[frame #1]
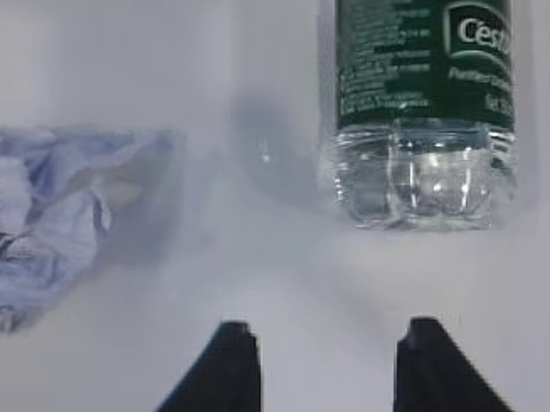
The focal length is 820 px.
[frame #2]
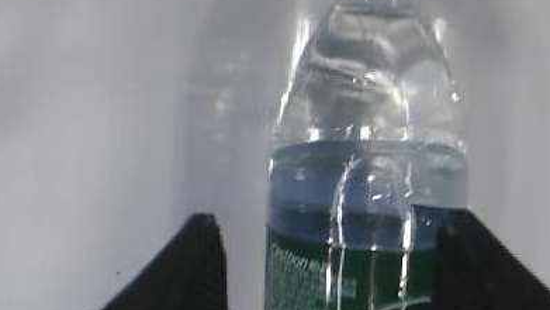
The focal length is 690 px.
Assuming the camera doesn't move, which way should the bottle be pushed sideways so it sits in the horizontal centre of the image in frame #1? left
